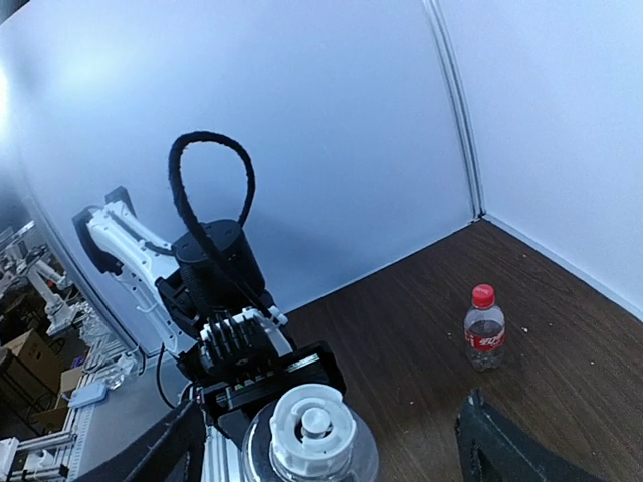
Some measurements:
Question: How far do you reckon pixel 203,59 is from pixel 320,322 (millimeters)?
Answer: Estimated: 603 mm.

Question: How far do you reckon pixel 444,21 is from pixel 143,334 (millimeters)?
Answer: Estimated: 1075 mm.

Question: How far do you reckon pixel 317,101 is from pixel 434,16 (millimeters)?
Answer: Estimated: 350 mm.

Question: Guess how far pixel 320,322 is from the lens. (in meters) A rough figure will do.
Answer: Looks like 0.73 m.

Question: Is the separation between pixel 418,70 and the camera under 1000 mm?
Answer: yep

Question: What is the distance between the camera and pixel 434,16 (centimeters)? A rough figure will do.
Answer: About 64 cm.

